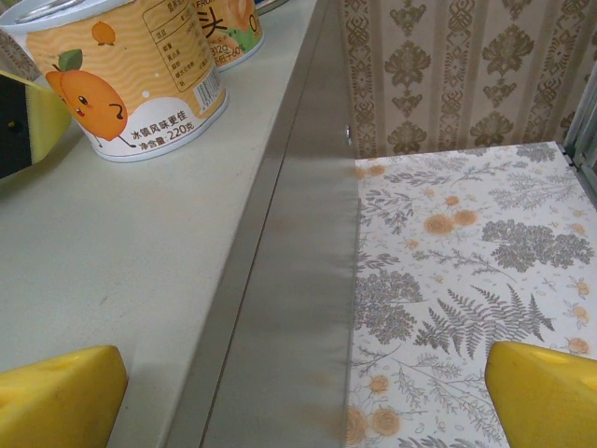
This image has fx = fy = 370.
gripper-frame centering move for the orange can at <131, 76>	Left by 6.6 cm, up by 6.4 cm.
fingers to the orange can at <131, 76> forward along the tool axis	8.3 cm.
